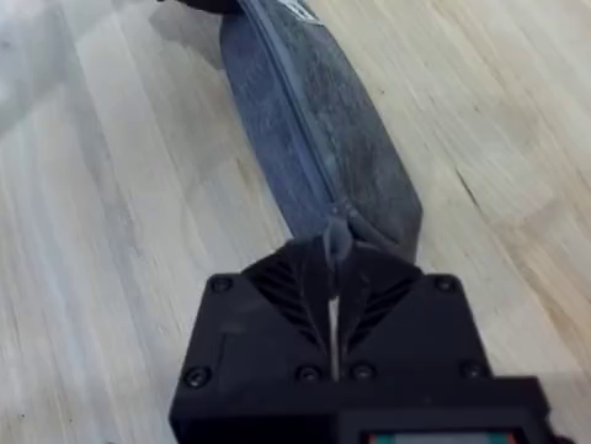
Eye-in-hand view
Input: The spot at (214,247) farther than the bag located at (314,123) by? Reply in plain English.
Output: I'd say 9.5 cm.
Input: Compute the depth of the spot at (149,42) in camera coordinates. Reply in plain English.
Output: Roughly 39.5 cm from the viewpoint.
Input: Give me the range from the camera to the spot at (99,360). Reply in plain English.
Output: Its depth is about 33.1 cm.
Input: Need depth of the spot at (336,147) from the camera. Reply in plain English.
Output: 23.4 cm.
Input: How far would I have to move to get from the spot at (99,360) to the bag located at (314,123) in a straight line? Reply in plain English.
Output: Looks like 23.1 cm.
